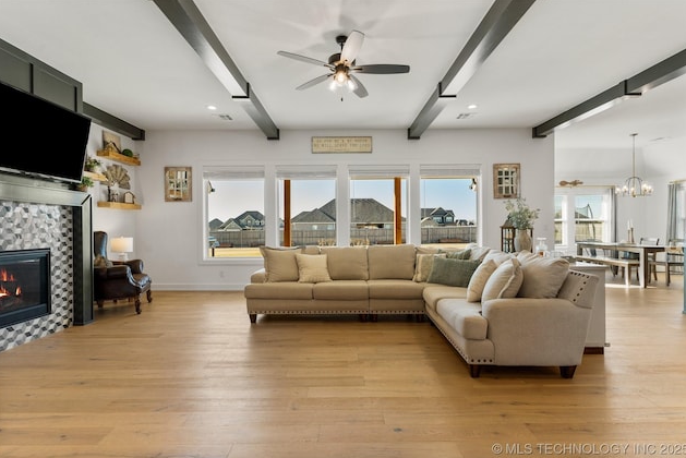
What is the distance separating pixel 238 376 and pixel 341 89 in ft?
11.3

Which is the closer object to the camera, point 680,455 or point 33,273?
point 680,455

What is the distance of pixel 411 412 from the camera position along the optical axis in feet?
6.96

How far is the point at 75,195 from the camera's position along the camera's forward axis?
3968mm

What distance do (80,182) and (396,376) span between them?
3948 mm

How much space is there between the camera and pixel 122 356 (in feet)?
10.1

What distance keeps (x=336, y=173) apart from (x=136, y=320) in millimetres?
3749

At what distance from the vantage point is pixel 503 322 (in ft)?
8.39

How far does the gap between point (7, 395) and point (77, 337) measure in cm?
131

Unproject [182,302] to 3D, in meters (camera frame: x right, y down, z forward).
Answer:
(-2.38, 1.09, 5.22)

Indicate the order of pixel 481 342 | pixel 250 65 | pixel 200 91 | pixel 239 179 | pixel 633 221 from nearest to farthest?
pixel 481 342 < pixel 250 65 < pixel 200 91 < pixel 239 179 < pixel 633 221

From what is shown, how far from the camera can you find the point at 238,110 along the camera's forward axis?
5215 millimetres

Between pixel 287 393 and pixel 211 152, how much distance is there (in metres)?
5.00

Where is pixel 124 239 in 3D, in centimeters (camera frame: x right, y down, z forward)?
(-325, 15, 524)

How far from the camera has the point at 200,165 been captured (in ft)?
20.5

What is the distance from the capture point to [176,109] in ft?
16.8

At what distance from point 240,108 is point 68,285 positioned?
3106 millimetres

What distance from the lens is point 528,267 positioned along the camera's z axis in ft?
9.32

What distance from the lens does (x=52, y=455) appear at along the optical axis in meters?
1.77

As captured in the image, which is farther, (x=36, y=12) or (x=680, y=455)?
(x=36, y=12)

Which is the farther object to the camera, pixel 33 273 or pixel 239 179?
pixel 239 179

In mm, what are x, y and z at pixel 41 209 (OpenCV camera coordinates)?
(-3142, -199, 3678)

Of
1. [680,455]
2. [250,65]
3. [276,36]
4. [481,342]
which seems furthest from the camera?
[250,65]
